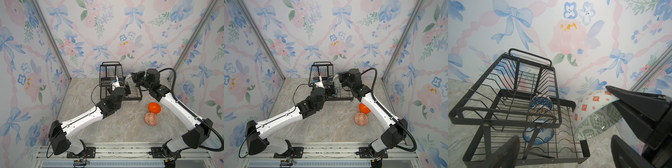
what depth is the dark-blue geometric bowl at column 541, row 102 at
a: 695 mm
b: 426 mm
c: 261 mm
b
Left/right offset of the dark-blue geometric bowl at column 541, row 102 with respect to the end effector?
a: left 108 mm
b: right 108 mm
a
